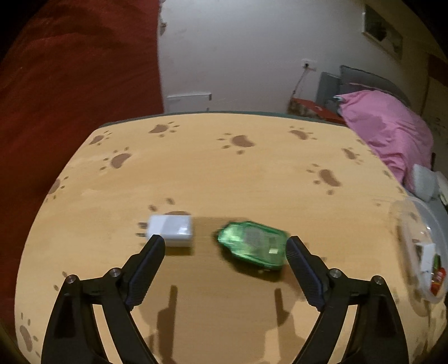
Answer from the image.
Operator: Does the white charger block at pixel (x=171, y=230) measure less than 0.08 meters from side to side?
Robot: yes
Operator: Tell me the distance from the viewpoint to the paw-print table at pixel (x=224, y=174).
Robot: 0.243 meters
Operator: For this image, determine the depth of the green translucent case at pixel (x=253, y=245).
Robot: 0.151 meters
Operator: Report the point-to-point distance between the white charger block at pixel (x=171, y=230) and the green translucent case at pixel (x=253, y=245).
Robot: 0.077 meters
